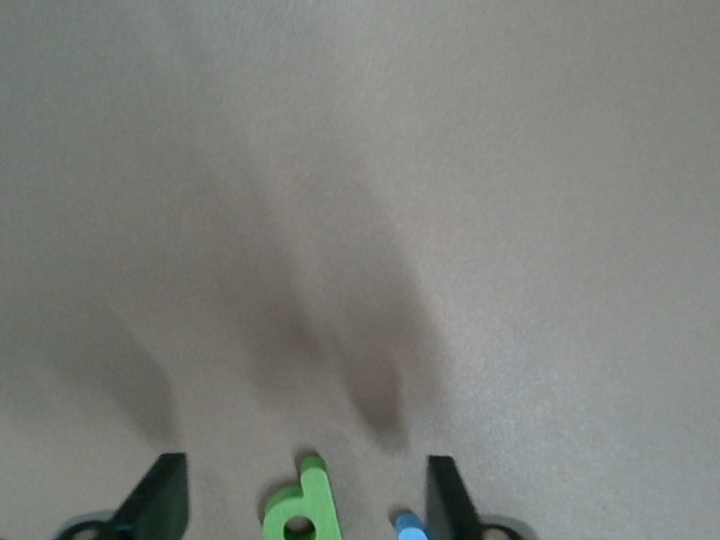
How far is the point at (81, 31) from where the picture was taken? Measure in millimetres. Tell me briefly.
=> About 151 millimeters from the camera.
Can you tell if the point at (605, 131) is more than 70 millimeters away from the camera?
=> Yes
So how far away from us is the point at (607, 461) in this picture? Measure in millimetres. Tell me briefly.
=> That's 180 millimeters.
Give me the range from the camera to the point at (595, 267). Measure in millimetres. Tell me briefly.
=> Maybe 170 millimeters.
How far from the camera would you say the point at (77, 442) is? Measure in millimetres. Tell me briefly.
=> It's 166 millimeters away.
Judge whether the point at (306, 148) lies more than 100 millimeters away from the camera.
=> Yes
